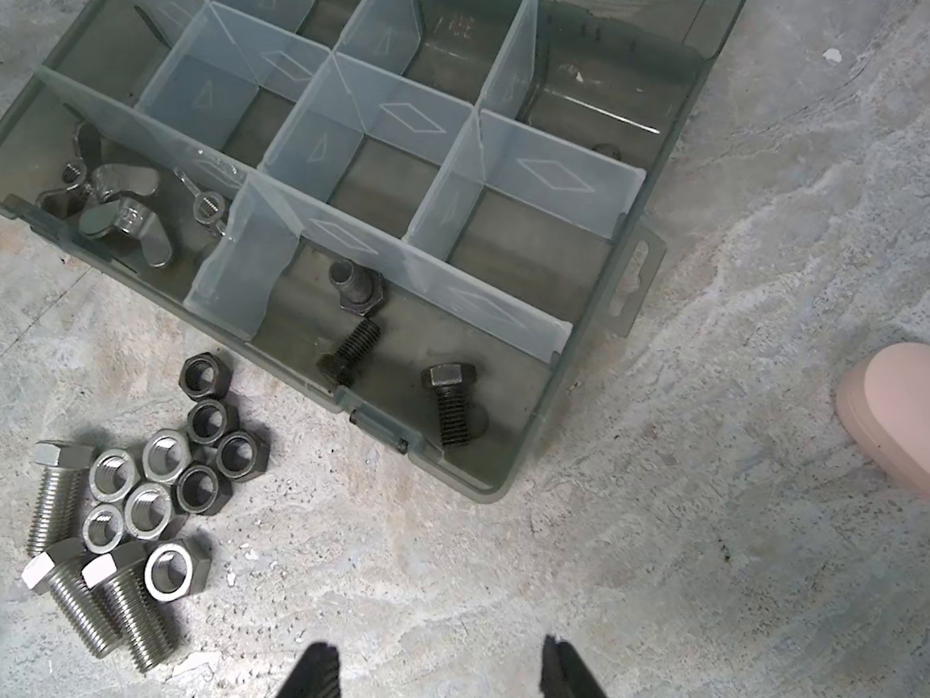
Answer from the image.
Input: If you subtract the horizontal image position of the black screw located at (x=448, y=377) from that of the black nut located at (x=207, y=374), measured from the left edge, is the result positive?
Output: no
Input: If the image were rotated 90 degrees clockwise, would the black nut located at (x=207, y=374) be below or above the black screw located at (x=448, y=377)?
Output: above
